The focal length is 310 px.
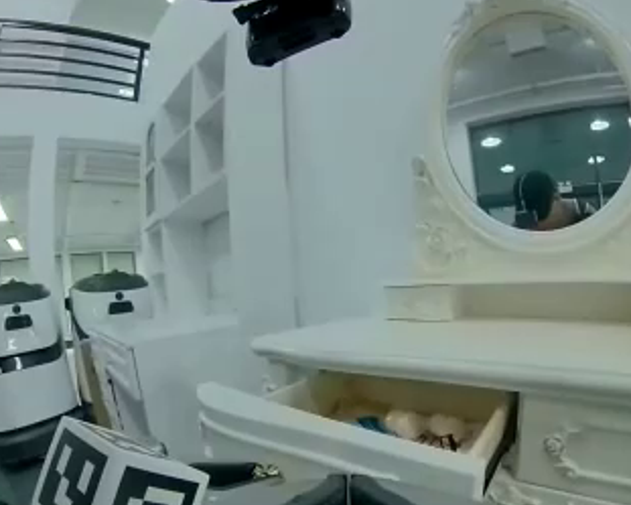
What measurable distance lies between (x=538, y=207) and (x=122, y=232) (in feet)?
14.760

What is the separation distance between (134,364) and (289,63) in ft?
4.021

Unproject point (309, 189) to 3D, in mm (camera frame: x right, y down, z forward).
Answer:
(-23, -224, 1119)

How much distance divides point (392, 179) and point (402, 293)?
36.0 cm

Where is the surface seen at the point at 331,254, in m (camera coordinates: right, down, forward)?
(0.053, 0.006, 1.034)

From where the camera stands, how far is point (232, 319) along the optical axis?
3.284 ft

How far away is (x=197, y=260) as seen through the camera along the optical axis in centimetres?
161.6

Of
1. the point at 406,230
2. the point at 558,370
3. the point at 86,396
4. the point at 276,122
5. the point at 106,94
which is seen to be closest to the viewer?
the point at 558,370

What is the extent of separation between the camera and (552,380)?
0.235m

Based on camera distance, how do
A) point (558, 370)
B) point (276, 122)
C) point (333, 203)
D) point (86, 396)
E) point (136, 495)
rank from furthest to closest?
point (86, 396), point (276, 122), point (333, 203), point (558, 370), point (136, 495)

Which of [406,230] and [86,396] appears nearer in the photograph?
[406,230]

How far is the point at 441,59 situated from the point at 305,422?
89.8cm

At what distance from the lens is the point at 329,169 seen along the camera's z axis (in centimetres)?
105.2

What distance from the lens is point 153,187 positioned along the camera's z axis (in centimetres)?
161.7

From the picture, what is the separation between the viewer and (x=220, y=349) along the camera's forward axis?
91.6 centimetres

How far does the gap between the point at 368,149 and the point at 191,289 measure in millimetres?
1129

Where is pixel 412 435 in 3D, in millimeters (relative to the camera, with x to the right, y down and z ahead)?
(129, 241, 349)

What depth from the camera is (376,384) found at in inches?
18.29

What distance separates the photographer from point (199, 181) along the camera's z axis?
1242mm

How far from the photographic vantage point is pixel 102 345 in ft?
3.471

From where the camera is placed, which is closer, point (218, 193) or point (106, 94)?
point (218, 193)

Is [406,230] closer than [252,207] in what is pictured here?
Yes

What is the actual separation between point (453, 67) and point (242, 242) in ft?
2.625
